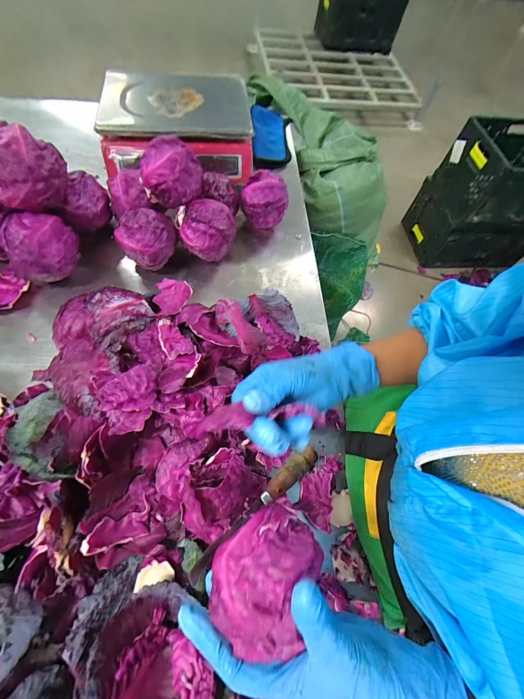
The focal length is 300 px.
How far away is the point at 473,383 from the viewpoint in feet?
0.680

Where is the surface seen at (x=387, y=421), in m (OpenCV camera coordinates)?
(0.155, 0.089, 0.375)

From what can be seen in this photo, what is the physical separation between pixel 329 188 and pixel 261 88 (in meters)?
0.473

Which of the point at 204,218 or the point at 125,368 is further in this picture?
the point at 204,218

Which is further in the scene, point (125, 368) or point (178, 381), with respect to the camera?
point (125, 368)

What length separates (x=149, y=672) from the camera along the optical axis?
0.303 meters

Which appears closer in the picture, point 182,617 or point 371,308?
point 182,617

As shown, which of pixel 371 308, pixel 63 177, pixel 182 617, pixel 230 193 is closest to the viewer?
pixel 182 617

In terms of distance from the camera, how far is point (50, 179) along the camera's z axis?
0.449 metres

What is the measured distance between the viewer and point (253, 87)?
3.255 feet

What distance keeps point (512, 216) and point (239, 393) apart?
6.168ft

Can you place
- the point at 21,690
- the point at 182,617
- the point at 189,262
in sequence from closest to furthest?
the point at 182,617 < the point at 21,690 < the point at 189,262

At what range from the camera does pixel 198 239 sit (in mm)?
508

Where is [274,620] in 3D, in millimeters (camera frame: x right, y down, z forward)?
(9, 184, 207)

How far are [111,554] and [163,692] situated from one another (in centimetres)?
13.6

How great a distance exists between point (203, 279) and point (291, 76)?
7.903 ft

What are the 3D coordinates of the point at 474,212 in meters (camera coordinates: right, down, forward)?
(1.007, -0.649, 1.444)

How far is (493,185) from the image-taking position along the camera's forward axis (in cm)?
132.2

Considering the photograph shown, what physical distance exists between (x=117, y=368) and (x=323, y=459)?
12.25 inches

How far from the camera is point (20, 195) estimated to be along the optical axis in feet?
1.438

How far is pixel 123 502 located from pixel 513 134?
2.341 meters

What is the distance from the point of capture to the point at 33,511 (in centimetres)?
35.9

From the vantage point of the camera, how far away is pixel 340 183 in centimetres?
85.0
